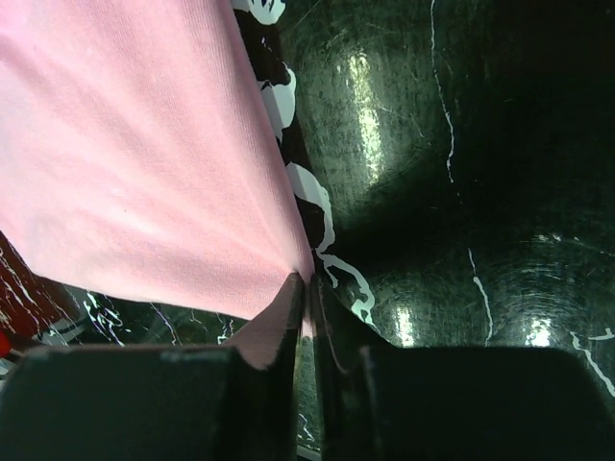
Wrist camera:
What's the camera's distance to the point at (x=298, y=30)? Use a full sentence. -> The estimated depth of the point at (x=298, y=30) from the camera is 10.6 cm.
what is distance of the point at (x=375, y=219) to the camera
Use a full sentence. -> The point at (x=375, y=219) sits 12.5 cm from the camera.
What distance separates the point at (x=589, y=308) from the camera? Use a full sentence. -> The depth of the point at (x=589, y=308) is 10.6 cm.
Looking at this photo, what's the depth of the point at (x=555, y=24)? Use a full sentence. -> The depth of the point at (x=555, y=24) is 7.9 cm.
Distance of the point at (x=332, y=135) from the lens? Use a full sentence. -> Relative to the camera, the point at (x=332, y=135) sits at a depth of 11.7 cm.
